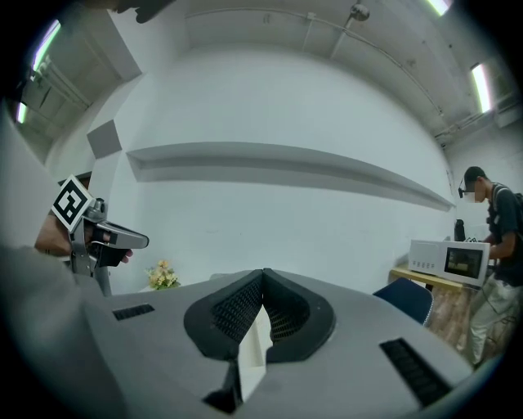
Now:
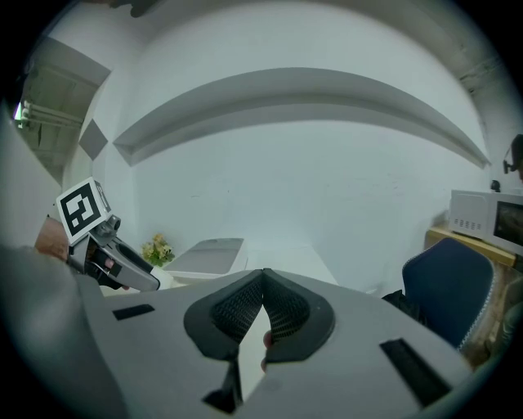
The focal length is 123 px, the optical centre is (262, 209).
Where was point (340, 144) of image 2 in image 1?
[329, 208]
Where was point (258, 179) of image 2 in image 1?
[267, 228]
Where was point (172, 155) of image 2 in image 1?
[190, 189]
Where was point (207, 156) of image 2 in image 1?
[226, 200]
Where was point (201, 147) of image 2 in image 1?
[221, 190]
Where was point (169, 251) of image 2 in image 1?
[176, 279]
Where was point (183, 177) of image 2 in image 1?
[199, 213]
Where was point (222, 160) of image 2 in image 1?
[239, 207]
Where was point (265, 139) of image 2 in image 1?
[276, 197]
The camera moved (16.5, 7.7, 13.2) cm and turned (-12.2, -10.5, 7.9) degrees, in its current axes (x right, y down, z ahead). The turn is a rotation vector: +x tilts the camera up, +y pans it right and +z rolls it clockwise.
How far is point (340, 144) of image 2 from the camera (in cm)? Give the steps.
Same point in image 1: (329, 208)
Lens distortion: too large to triangulate
Depth by eye ≈ 45.0 cm
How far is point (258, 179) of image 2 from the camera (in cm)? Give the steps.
Same point in image 1: (267, 228)
Lens distortion: small
With the camera's turn undone = (267, 228) rotated by (12.2, 10.5, -7.9) degrees = (291, 199)
Parallax in x = 291 - 258 = 33 px
Pixels from centre = 291 - 262 = 29 px
Depth = (focal length * move right - pixels from centre * move ahead) / parallax = (123 * 16.5 - 29 * 13.2) / 33 = (2029.5 - 382.8) / 33 = 1646.7 / 33 = 49.9 cm
